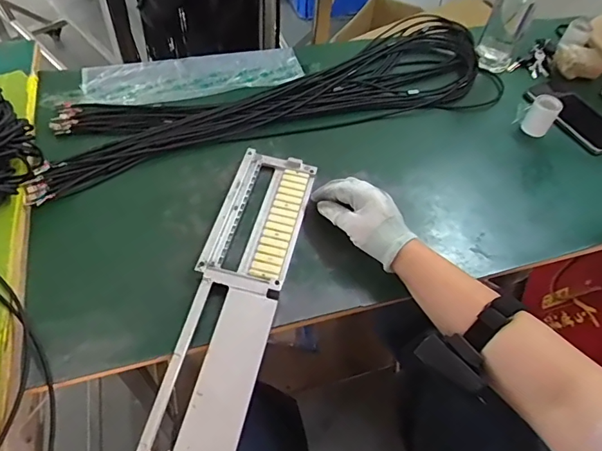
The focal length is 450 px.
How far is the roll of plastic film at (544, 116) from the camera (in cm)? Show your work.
Edges: (553, 96), (528, 135)
Actual size ≈ 7.4 cm
Apparent size = sqrt((553 - 528)^2 + (135 - 96)^2) = 46 px
Distance = focal length * actual size / apparent size = 450 * 7.4 / 46 = 72.4 cm
